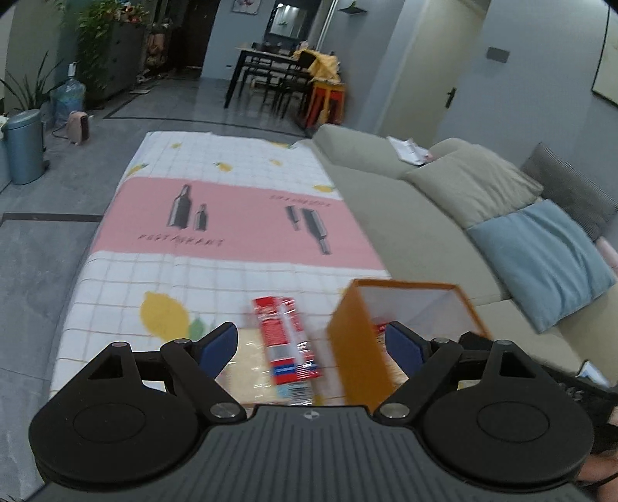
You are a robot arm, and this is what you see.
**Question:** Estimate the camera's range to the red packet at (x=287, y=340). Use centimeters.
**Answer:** The camera is 35.0cm from the red packet at (x=287, y=340).

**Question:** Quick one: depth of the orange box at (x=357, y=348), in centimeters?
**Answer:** Estimated at 32.7cm.

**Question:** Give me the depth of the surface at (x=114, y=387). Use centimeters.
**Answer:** It's 5.8cm away.

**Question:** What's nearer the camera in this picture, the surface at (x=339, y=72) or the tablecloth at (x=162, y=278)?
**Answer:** I'd say the tablecloth at (x=162, y=278).

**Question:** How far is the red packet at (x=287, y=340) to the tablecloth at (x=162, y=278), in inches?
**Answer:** 8.5in or so.

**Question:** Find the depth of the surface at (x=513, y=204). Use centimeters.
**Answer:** The camera is 82.6cm from the surface at (x=513, y=204).

